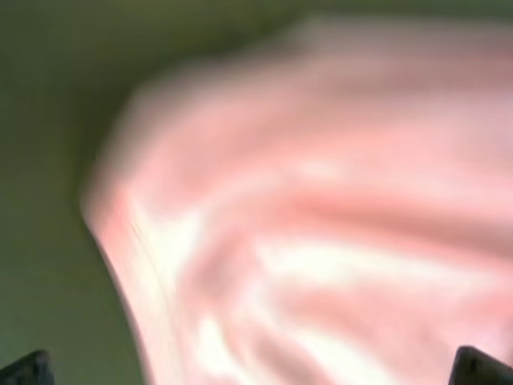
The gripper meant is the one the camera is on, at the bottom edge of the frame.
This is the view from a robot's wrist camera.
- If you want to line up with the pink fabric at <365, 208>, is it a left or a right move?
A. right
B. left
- A
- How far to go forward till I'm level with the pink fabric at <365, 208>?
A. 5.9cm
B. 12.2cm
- B
